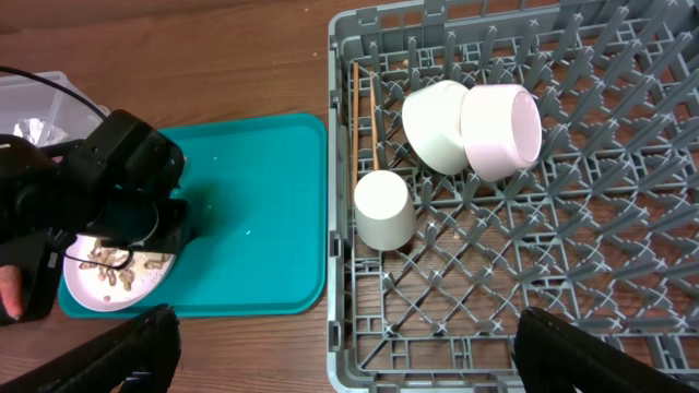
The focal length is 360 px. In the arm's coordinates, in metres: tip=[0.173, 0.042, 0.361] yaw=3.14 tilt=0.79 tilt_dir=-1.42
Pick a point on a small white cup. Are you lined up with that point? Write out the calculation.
Small white cup: pixel (384, 212)
Spot straight below the gripper: (393, 324)
Offset right in the image ≈ 0.000 m
Offset up in the image ≈ 0.108 m
Image right, in the arm's axes = (cos(yaw), sin(yaw)) = (cos(3.14), sin(3.14)) = (-1.000, 0.002)
Image up, in the arm's axes = (-sin(yaw), cos(yaw)) = (-0.002, -1.000)
Move = offset right × image right + offset up × image up = 0.000 × (-1.000, 0.002) + 0.108 × (-0.002, -1.000) = (0.000, -0.108) m
Target = tip + move = (0.173, 0.042) + (0.000, -0.108) = (0.173, -0.066) m
Length of the move = √(0.000² + (-0.108)²) = 0.108 m
Lined up (within 0.02 m)? 0.108 ≥ 0.02, so no
